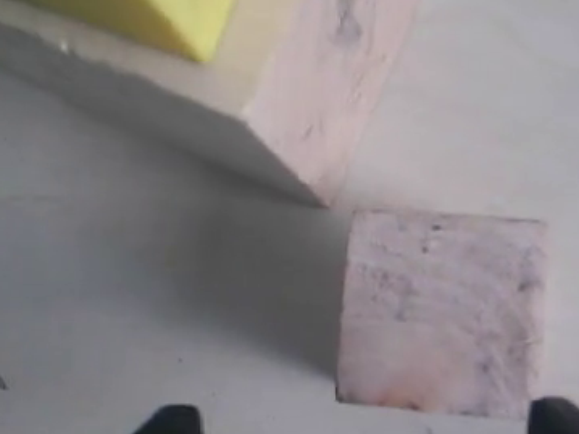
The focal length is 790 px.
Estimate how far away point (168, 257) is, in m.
0.207
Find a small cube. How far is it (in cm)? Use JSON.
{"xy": [442, 313], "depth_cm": 15.5}
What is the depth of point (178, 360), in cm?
20.3
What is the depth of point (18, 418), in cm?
20.7
